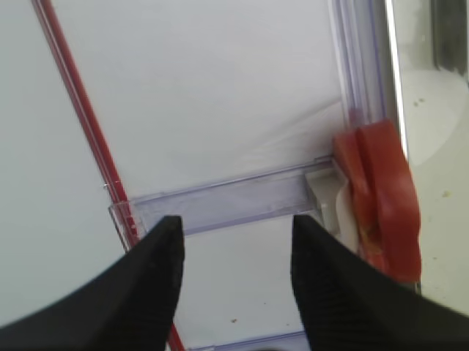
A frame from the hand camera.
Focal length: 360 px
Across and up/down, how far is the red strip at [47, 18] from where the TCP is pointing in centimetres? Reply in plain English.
Go 10.7cm to the left and 6.9cm up.
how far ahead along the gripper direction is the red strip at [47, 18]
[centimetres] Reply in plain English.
Roughly 12.2cm.
